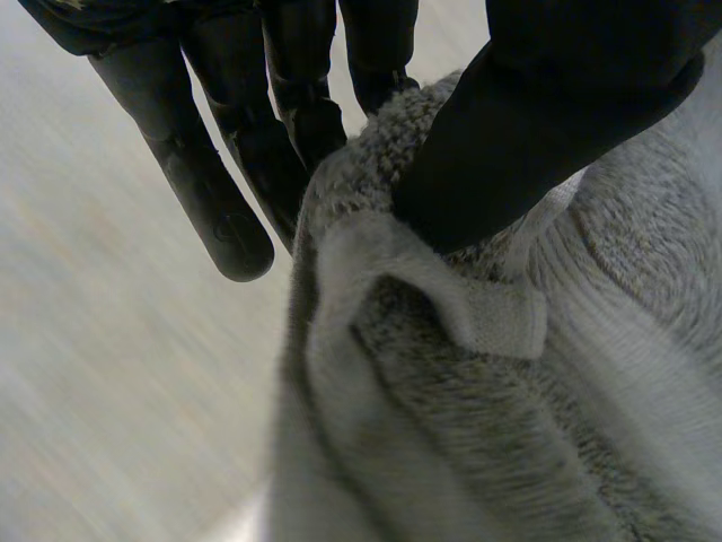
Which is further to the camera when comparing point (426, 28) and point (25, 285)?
point (426, 28)

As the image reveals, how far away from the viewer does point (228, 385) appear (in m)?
0.603

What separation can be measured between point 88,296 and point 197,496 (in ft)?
0.978

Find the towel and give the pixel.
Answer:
[451,396]

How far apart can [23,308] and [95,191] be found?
16.4 centimetres

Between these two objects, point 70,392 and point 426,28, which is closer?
point 70,392

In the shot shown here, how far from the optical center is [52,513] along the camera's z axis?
541 mm

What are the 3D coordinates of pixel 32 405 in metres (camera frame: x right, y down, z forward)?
(-0.400, 0.159, 0.532)

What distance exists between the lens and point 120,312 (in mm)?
559

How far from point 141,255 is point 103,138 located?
15.3 cm

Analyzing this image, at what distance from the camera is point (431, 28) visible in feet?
2.252

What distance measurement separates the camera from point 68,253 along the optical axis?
54.0cm

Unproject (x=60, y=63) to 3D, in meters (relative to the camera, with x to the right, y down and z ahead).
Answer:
(-0.367, -0.257, 0.534)

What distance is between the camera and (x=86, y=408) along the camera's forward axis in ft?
1.804

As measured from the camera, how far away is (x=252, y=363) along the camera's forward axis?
0.612m

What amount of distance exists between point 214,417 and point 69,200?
1.088ft

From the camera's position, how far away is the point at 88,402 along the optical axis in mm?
551
